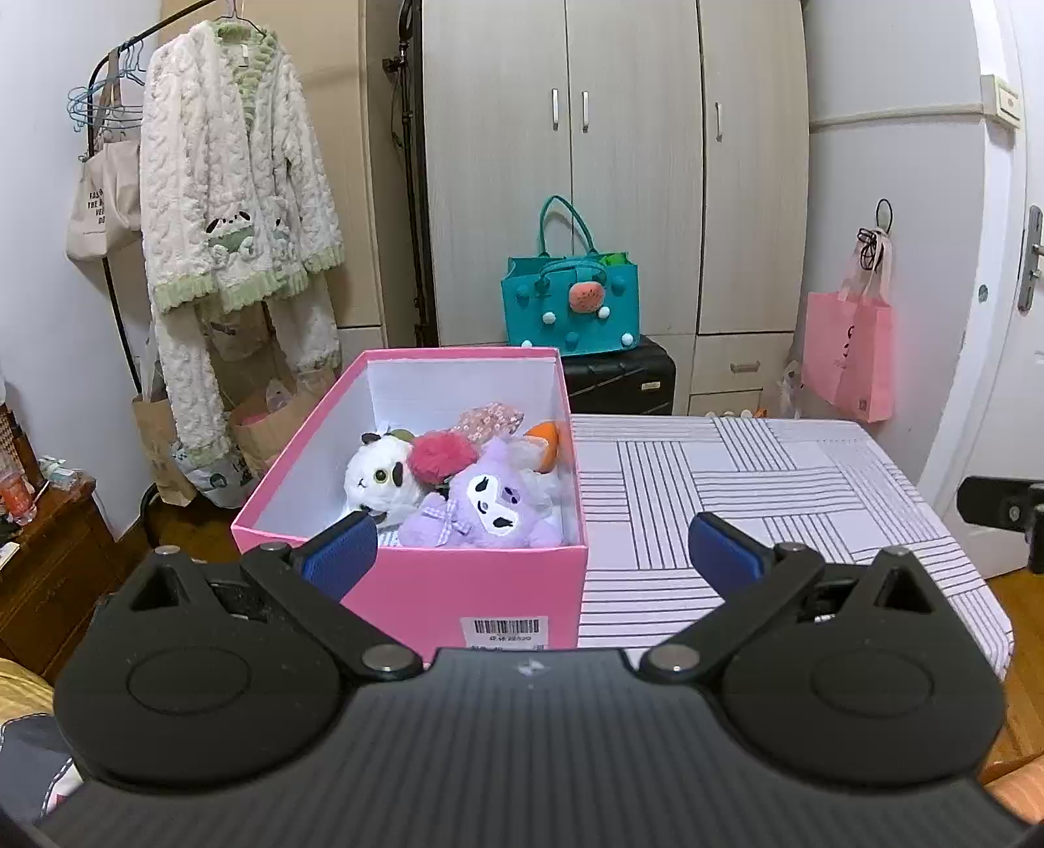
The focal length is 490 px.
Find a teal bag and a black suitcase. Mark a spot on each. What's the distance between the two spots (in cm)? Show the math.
Teal bag: at (574, 304), depth ≈ 100.4 cm
Black suitcase: at (628, 381), depth ≈ 108.5 cm
Difference across the image ≈ 20.3 cm
Depth difference = 108.5 − 100.4 = 8.1 cm
Total distance = √(difference across the image² + depth difference²) = √(20.3² + 8.1²) = 21.9 cm
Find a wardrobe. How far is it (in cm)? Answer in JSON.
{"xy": [665, 116], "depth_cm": 102.6}
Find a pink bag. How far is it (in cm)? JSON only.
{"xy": [846, 366], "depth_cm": 97.0}
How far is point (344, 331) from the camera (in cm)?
132.3
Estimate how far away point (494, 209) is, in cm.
110.5
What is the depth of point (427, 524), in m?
0.333
